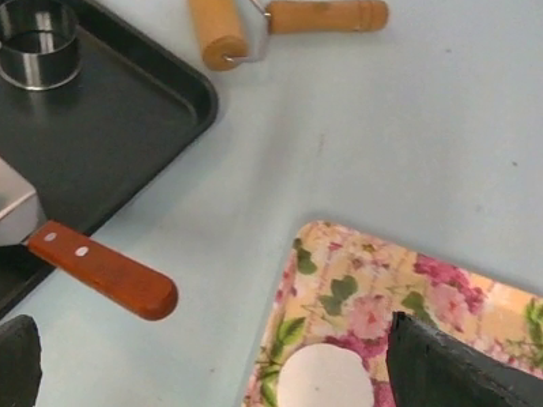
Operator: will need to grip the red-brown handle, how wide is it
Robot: 2.6 cm
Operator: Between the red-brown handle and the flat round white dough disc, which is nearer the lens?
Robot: the red-brown handle
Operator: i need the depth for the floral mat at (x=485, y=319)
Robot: 43.0 cm
